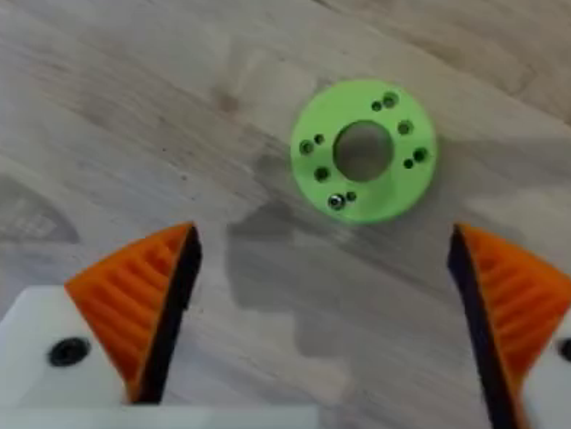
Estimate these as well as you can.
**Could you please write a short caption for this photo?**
Gripper above a green ring

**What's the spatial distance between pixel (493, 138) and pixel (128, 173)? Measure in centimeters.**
Around 24.0cm

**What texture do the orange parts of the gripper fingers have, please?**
Ridged

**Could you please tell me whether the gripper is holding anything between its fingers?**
No, it isn't.

